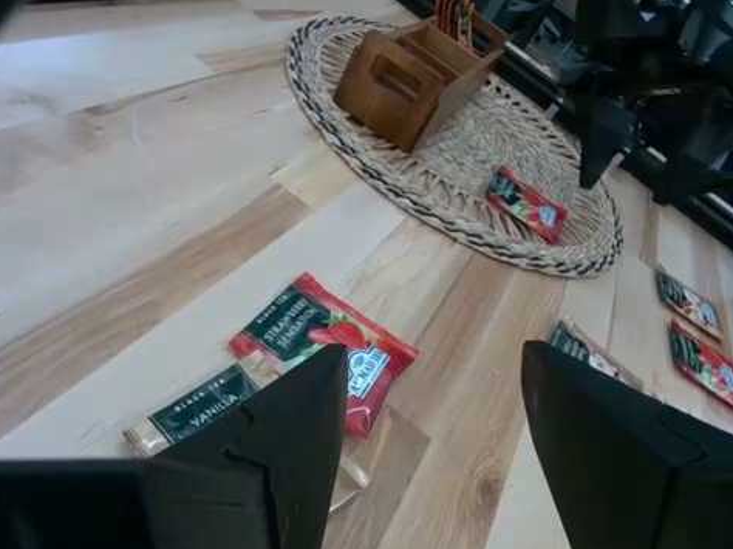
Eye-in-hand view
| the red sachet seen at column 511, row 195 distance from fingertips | 35.7 centimetres |
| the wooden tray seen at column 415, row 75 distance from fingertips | 31.4 centimetres |
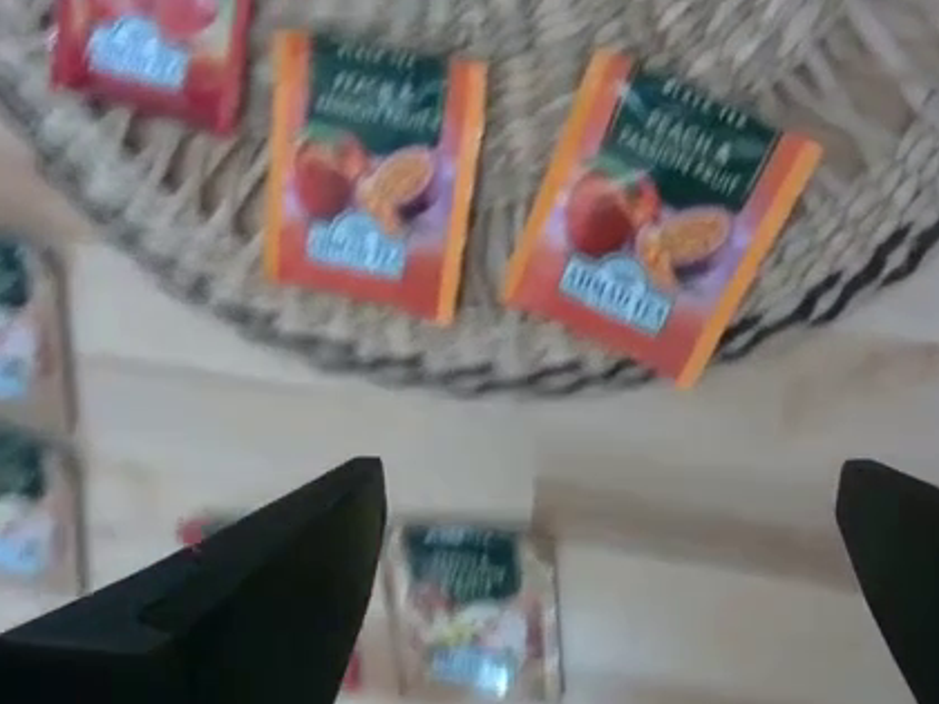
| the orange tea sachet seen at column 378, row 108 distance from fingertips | 15.1 centimetres |
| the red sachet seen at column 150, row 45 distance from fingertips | 21.1 centimetres |
